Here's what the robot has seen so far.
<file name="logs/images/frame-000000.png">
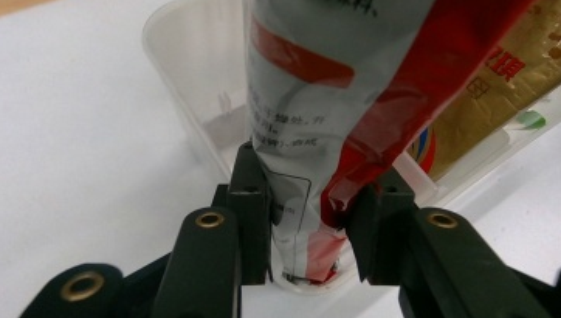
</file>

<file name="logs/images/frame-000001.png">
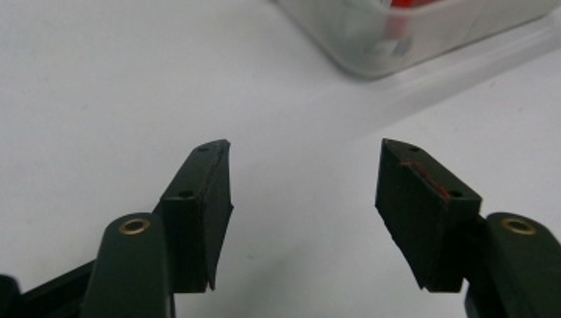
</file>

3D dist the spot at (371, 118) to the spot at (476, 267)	0.13 m.
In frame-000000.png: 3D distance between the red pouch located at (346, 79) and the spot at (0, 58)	0.29 m.
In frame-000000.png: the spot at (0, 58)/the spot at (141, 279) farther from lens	The spot at (0, 58).
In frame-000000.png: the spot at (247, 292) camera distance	0.19 m.
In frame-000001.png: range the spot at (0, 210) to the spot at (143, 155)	0.06 m.
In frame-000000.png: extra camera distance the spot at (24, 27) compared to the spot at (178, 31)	0.09 m.
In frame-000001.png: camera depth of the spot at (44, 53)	0.19 m.
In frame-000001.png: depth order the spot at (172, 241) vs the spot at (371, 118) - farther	The spot at (371, 118).
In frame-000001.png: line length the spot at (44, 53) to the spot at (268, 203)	0.16 m.
